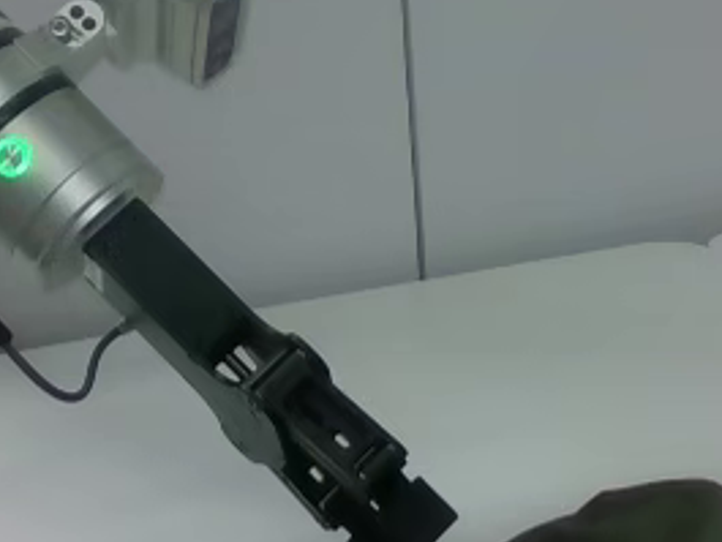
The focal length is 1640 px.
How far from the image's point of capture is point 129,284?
52.5 centimetres

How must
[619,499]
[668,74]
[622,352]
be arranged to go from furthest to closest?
[668,74], [622,352], [619,499]

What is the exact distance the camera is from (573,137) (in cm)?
94.7

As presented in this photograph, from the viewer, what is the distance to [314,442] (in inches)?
20.43

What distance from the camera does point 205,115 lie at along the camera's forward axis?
886 millimetres

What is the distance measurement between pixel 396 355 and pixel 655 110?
0.812 ft

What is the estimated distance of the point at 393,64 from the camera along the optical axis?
904 millimetres

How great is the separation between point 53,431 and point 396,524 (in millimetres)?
277

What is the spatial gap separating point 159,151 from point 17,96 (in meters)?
0.36

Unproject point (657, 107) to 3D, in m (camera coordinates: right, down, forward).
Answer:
(0.171, -0.094, 0.954)

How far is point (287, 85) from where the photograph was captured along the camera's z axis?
89.3cm

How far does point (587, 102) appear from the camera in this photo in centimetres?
94.2

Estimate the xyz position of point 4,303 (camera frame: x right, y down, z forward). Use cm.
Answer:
(-19.2, 1.8, 88.2)

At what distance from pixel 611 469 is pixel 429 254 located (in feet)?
0.98

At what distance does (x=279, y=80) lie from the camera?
0.89m

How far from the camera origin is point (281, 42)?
0.88 meters

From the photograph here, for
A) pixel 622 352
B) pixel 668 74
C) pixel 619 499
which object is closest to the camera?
pixel 619 499

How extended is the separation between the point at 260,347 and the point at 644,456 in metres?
0.22

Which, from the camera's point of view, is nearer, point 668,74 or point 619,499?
point 619,499

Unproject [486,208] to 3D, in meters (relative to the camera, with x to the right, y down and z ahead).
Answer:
(0.072, -0.036, 0.948)

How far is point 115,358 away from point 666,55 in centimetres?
35.8
